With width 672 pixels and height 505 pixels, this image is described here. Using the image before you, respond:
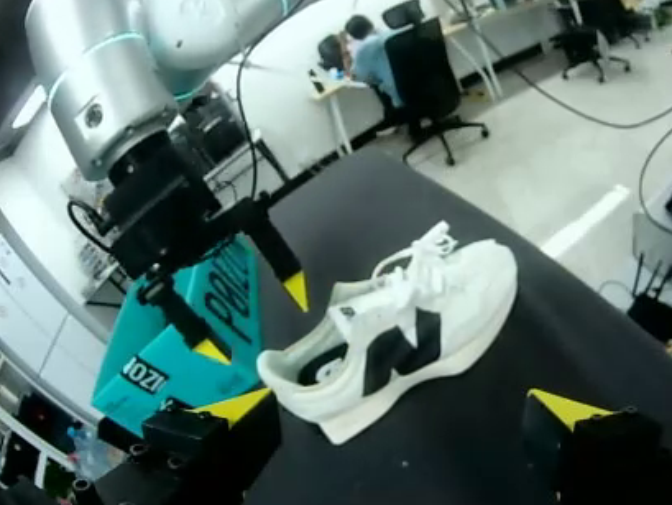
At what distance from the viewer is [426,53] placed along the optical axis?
1815 mm

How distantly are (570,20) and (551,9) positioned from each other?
81.8cm

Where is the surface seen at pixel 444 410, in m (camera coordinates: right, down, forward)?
(0.100, 0.153, 0.299)

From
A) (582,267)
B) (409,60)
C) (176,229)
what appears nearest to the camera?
(176,229)

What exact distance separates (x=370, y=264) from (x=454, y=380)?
10.05 inches

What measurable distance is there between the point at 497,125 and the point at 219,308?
2.46 metres

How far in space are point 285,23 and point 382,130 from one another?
1.41 metres

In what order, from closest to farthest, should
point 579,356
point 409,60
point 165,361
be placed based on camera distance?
point 579,356 < point 165,361 < point 409,60

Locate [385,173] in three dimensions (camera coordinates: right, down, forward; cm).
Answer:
(10.7, -17.7, 75.9)

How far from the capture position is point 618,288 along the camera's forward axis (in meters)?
0.82

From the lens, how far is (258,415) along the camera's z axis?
0.09 meters

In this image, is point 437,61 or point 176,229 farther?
point 437,61

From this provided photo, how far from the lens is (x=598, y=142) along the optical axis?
1.53m

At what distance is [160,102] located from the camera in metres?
0.21

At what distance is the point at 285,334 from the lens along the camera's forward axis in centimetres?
53.0

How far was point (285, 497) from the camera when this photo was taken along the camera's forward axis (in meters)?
0.32

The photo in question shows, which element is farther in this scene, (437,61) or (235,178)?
(235,178)

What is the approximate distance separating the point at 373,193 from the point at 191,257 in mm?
510

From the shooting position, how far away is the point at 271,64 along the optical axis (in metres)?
2.76

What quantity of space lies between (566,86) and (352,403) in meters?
3.09

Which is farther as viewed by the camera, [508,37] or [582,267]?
[508,37]

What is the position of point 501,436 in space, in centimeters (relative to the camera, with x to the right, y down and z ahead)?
(13.8, 16.3, 24.7)

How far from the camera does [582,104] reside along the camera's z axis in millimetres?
1892
